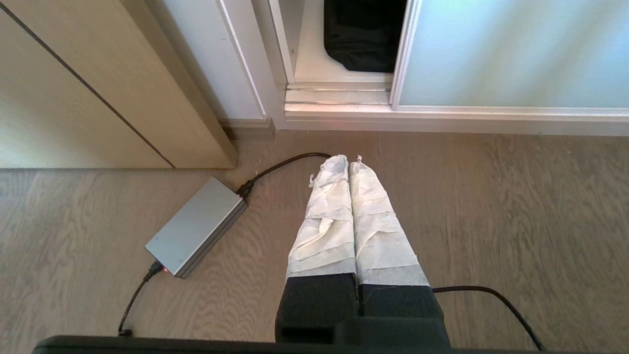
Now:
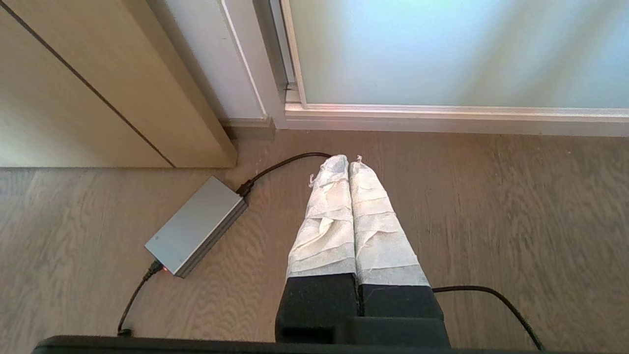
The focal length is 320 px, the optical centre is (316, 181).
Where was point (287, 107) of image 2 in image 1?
[286, 107]
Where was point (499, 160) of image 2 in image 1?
[499, 160]
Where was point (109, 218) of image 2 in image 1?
[110, 218]
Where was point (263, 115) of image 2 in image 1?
[263, 115]
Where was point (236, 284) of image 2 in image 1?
[236, 284]
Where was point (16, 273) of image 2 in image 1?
[17, 274]
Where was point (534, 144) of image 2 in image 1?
[534, 144]
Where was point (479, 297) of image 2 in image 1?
[479, 297]
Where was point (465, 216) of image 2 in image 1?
[465, 216]
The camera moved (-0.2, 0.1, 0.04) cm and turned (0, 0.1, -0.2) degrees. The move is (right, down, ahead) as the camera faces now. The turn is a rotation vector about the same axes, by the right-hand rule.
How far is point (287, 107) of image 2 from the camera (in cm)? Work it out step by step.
In image 1: (286, 107)
Lens distortion: small
Without the rotation = (286, 107) rotated by (0, -0.1, 0.2) degrees = (286, 107)
Disparity in x = 286 - 287 = -1 px, too small to triangulate
Estimated depth ≈ 82.0 cm
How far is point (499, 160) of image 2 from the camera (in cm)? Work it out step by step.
In image 1: (499, 160)
Lens distortion: small
Without the rotation = (499, 160) rotated by (0, -0.1, 0.2) degrees = (498, 161)
Disparity in x = 498 - 499 = -1 px, too small to triangulate
Estimated depth ≈ 79.0 cm
